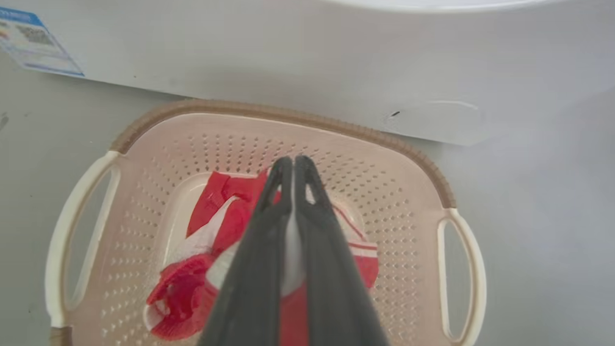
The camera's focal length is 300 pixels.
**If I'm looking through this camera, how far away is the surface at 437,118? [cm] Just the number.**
37.5

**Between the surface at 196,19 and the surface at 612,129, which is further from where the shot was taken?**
surface at 612,129

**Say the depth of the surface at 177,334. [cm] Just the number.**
30.3

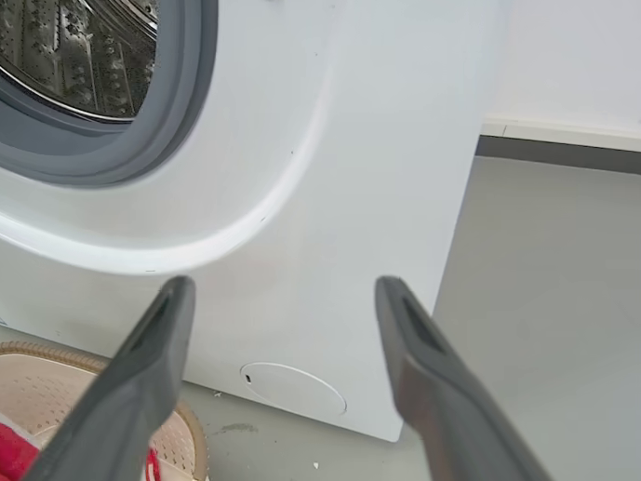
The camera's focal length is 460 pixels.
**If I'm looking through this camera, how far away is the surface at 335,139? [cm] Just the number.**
24.0

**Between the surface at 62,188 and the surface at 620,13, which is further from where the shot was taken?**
surface at 620,13

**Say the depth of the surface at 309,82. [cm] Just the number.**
23.8

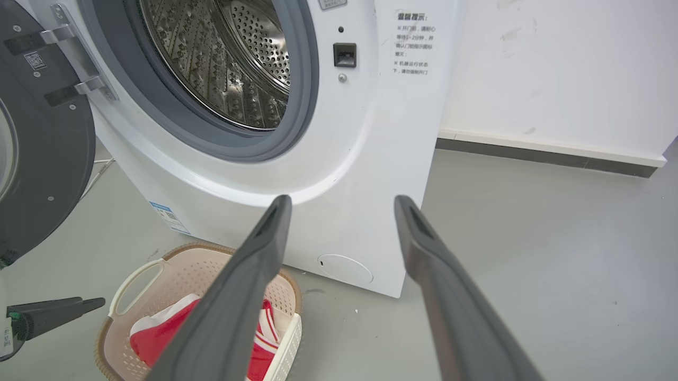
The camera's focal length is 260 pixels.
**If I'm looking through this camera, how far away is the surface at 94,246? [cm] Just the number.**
71.8

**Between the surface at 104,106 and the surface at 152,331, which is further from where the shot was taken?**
surface at 104,106

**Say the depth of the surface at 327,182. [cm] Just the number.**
36.8

